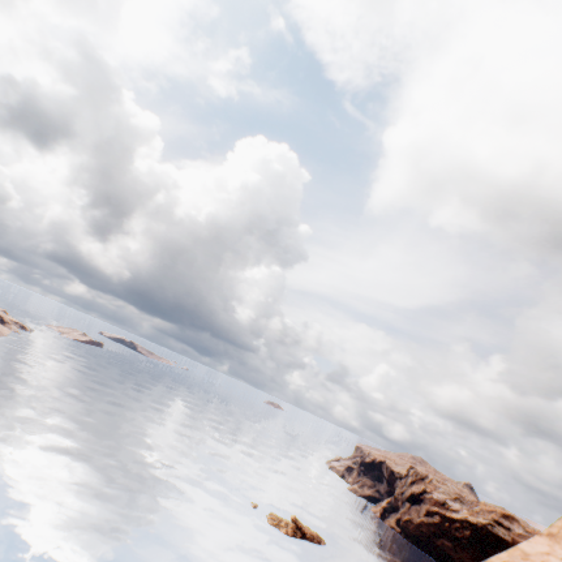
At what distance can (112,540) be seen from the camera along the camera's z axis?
4126cm

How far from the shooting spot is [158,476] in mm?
64868

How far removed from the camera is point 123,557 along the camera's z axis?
1545 inches

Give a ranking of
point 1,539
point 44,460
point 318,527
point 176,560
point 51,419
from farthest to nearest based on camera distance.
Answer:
point 318,527 → point 51,419 → point 44,460 → point 176,560 → point 1,539

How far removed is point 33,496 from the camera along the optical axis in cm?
4246

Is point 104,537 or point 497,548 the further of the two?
point 497,548

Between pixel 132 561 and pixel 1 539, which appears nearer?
pixel 1 539

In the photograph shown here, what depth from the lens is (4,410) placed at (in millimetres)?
63055

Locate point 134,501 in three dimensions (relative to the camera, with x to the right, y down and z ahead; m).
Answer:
(-19.53, 29.32, 52.47)

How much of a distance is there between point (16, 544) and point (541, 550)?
49.8 meters

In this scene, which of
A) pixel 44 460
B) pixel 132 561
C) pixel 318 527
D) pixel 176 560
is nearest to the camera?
pixel 132 561

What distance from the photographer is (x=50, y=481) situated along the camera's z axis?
47.3 m

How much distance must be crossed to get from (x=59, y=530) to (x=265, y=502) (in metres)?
45.4

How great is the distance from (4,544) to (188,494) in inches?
1304

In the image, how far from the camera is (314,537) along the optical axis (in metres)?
68.0

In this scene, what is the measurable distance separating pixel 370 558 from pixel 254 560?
30.7 m

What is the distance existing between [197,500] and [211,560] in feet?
55.3

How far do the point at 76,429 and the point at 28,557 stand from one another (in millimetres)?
39157

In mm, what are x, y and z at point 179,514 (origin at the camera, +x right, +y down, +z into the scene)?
(-14167, 32081, 54671)

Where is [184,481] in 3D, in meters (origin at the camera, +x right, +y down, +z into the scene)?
(-16.66, 34.21, 67.91)

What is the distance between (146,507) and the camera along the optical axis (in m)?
52.2

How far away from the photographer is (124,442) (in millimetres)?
74007
